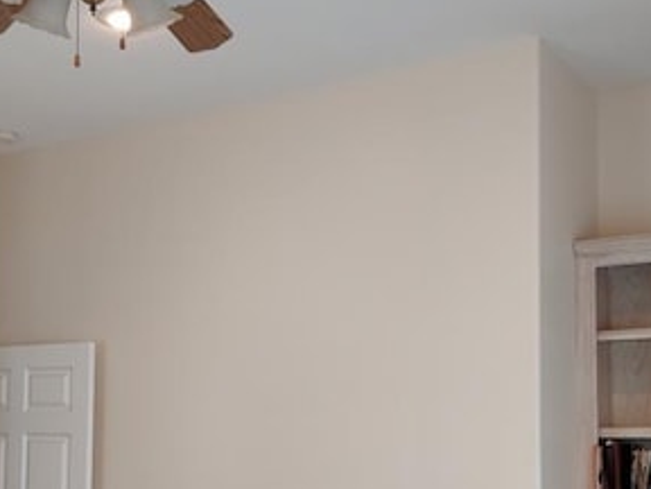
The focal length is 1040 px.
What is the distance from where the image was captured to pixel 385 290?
398cm

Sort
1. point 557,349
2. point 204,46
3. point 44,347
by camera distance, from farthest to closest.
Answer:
point 44,347 → point 557,349 → point 204,46

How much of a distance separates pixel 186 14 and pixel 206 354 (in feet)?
6.75

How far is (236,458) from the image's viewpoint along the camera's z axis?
13.7 feet

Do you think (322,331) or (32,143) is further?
(32,143)

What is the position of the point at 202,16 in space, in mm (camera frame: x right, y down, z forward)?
(-303, -549, 2578)

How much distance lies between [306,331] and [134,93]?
120 cm

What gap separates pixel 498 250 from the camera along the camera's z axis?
3775 millimetres

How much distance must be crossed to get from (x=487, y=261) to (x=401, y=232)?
364 mm

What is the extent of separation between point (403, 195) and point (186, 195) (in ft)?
3.41

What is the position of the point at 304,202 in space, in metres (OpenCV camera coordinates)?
(-0.09, -0.16, 4.22)

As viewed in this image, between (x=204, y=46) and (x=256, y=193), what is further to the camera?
(x=256, y=193)

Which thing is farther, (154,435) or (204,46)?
(154,435)

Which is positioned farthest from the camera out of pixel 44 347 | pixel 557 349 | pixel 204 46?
pixel 44 347

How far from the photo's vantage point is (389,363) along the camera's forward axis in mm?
3914

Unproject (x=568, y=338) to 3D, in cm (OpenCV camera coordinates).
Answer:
(89, 35, 397)

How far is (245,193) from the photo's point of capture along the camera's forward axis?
4.38 m

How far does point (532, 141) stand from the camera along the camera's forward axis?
3.79m

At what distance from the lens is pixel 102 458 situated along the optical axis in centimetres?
456

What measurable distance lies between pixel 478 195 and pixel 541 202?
221 mm

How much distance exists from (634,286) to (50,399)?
8.30 feet

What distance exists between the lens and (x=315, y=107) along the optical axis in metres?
4.26

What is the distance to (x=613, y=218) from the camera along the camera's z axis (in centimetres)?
435
